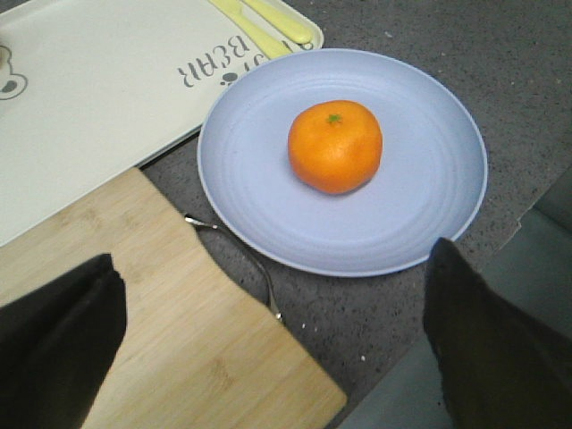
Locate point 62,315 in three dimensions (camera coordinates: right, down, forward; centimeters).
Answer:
(-3.9, 2.1, 7.7)

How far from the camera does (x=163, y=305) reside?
294 mm

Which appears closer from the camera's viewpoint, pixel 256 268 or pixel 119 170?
pixel 256 268

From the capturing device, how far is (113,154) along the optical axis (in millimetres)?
378

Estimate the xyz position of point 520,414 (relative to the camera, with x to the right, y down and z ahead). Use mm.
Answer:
(37, 35, 70)

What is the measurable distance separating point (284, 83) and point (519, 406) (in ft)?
1.187

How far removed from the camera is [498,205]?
35.1cm

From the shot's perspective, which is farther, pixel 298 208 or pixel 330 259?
pixel 298 208

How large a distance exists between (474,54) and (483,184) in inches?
7.28

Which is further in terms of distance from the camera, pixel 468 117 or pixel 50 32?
pixel 50 32

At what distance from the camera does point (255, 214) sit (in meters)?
0.342

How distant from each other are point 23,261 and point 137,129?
14.3 cm

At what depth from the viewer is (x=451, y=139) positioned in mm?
365

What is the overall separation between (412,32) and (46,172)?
37.7cm

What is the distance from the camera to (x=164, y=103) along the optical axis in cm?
40.9

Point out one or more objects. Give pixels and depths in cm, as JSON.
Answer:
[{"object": "plate", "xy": [429, 179], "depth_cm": 35.8}, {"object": "orange", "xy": [335, 147], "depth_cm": 31.1}]

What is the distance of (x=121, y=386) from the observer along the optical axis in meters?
0.267

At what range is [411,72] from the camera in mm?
391
